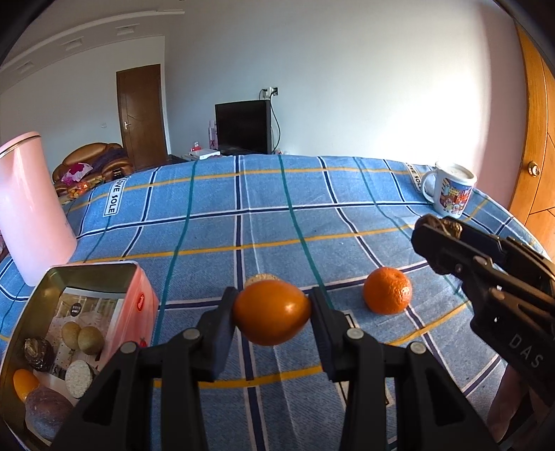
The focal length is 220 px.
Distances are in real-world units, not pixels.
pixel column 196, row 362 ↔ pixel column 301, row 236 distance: 221 millimeters.
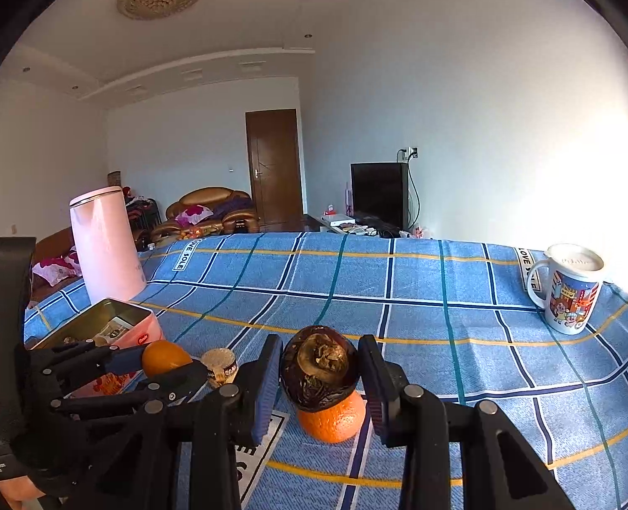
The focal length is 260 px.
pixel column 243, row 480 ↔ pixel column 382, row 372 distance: 132 millimeters.
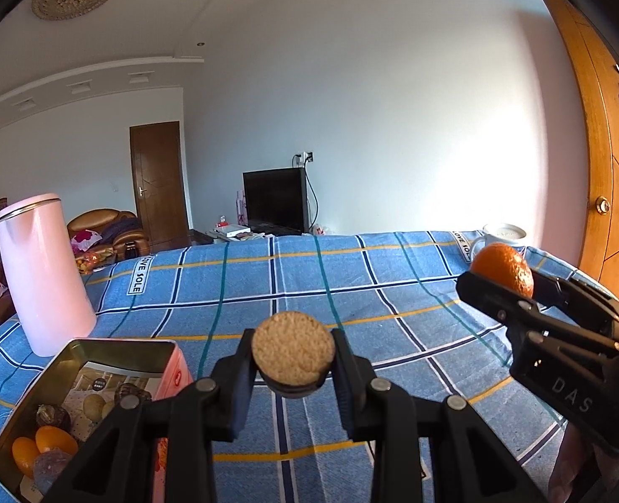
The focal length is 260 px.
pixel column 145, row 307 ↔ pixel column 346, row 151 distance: 1447 millimeters.
